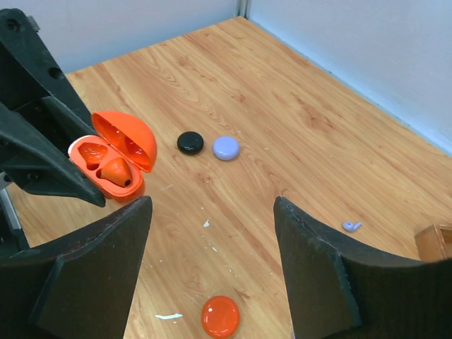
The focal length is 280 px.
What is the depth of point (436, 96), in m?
0.550
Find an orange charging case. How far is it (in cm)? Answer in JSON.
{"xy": [126, 139], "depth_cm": 15.0}
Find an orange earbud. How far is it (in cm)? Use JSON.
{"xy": [116, 172], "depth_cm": 14.5}
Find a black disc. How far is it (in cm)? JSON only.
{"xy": [191, 141], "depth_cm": 50.1}
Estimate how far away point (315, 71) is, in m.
0.688
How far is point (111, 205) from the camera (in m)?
0.437
